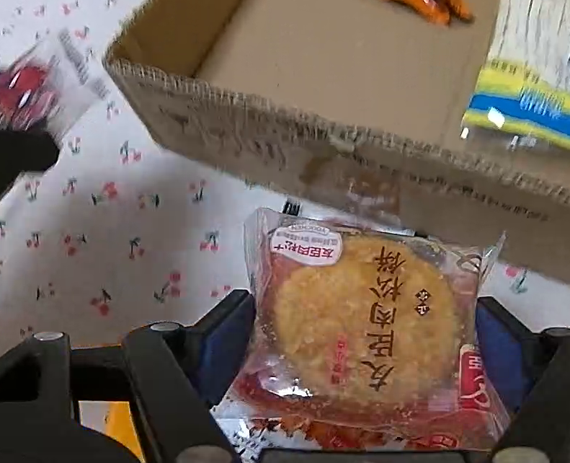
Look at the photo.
depth at the surface at (341, 159): 22.0 cm
the surface at (302, 174) vs the surface at (344, 394) nearer: The surface at (344, 394)
farther item, the surface at (17, 83) vs the surface at (367, 207): The surface at (367, 207)
